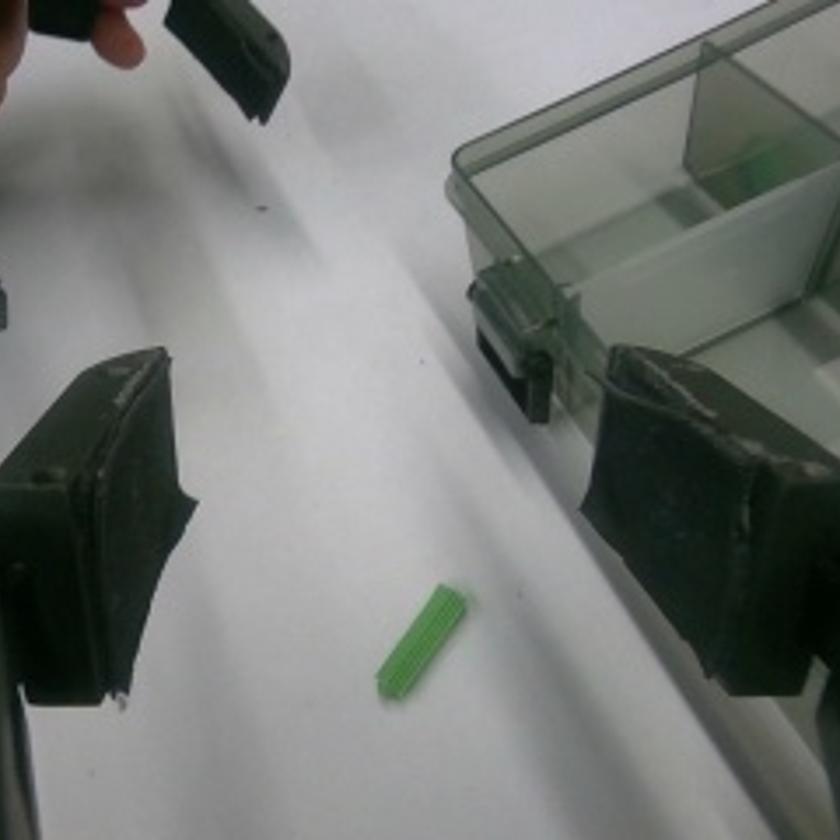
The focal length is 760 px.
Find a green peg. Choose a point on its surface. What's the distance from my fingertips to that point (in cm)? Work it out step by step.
Where the fingertips would meet: pixel (391, 464), depth ≈ 11.2 cm
Green peg: pixel (421, 642), depth ≈ 15.2 cm
Ahead = object depth - fingertip depth = 15.2 - 11.2 = 4.0 cm
Right of the fingertips ≈ 0.9 cm
Down from the fingertips ≈ 3.8 cm
Straight-line distance = sqrt(ahead^2 + right^2 + down^2) = sqrt(4.0^2 + 0.9^2 + 3.8^2) = 5.6 cm
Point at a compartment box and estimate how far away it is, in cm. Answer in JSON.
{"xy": [778, 225], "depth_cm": 14.9}
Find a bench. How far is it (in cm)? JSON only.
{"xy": [327, 351], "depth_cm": 20.3}
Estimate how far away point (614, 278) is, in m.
0.143
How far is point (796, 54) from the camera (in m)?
0.181
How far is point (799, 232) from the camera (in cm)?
15.3
